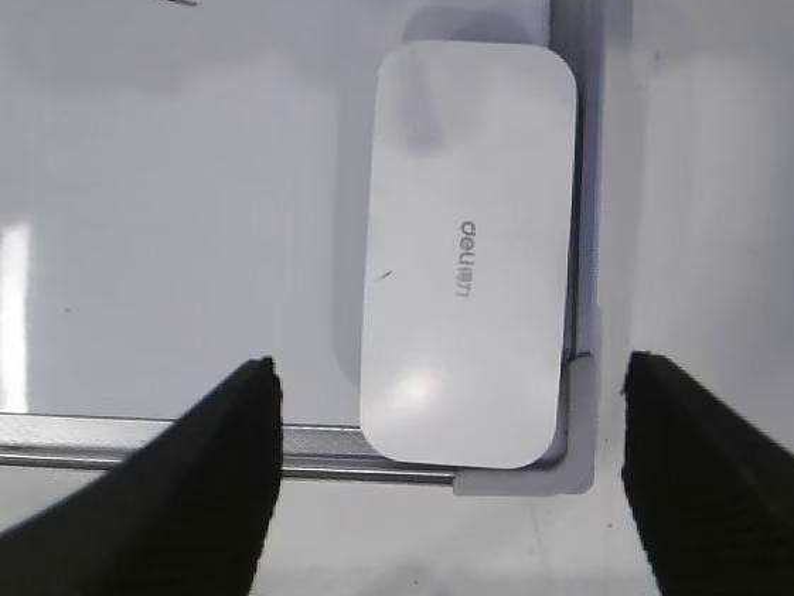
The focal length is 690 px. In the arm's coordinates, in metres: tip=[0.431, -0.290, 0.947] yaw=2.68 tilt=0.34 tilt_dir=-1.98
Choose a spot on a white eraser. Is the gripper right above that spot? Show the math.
White eraser: pixel (466, 254)
Going straight down, the gripper lands at: (449, 313)
Gap right in the image: about 0.005 m
Gap up in the image: about 0.018 m
Image right, in the arm's axes = (cos(yaw), sin(yaw)) = (cos(2.68), sin(2.68)) = (-0.895, 0.445)
Image up, in the arm's axes = (-sin(yaw), cos(yaw)) = (-0.445, -0.895)
Move = gap right * image right + gap up * image up = 0.005 * (-0.895, 0.445) + 0.018 * (-0.445, -0.895) = (-0.012, -0.014) m
New position = tip + move = (0.431, -0.290) + (-0.012, -0.014) = (0.419, -0.304) m
Length of the move = sqrt((-0.012)^2 + (-0.014)^2) = 0.018 m
Lined up (within 0.02 m)? 0.018 < 0.02, so yes
